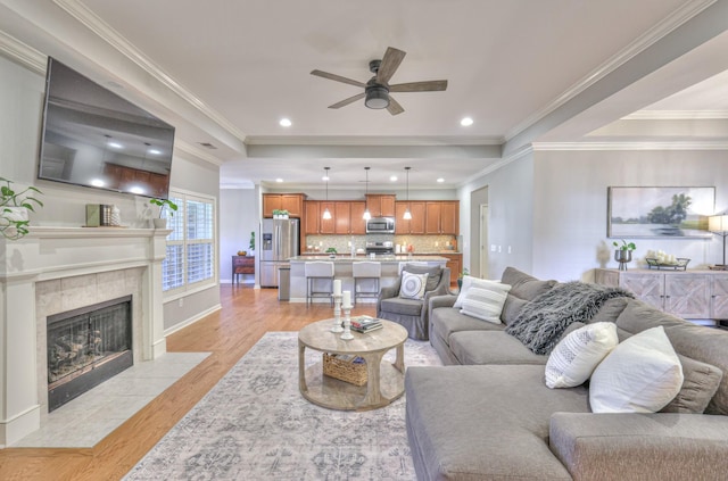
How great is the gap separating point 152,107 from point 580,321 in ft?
13.7

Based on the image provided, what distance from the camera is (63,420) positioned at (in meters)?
2.34

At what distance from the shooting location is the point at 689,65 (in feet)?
7.87

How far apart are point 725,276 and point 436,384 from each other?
16.3 feet

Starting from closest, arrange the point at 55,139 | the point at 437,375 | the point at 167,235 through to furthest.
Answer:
the point at 437,375 → the point at 55,139 → the point at 167,235

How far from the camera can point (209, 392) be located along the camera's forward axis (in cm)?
273

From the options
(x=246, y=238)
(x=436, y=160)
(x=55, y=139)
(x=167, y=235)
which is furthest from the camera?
(x=246, y=238)

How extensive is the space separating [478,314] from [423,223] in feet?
18.5

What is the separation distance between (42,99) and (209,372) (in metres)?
2.60

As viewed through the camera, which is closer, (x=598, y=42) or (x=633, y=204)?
(x=598, y=42)

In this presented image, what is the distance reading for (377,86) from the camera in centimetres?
276

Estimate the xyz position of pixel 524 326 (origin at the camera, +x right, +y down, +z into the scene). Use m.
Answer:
(1.30, 0.70, 2.61)

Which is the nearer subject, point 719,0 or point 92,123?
point 719,0

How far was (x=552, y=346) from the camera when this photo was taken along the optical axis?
230 cm

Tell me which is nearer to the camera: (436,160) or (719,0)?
(719,0)

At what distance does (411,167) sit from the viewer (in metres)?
6.36

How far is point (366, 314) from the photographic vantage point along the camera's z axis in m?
5.21

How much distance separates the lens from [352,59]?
110 inches

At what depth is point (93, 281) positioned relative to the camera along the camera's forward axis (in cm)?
285

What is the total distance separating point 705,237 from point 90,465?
7139mm

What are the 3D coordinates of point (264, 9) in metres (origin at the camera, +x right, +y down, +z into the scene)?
(-0.67, -1.55, 2.17)

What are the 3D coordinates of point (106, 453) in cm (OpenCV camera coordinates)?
(-161, 133, 201)

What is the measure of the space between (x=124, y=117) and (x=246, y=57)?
1240mm
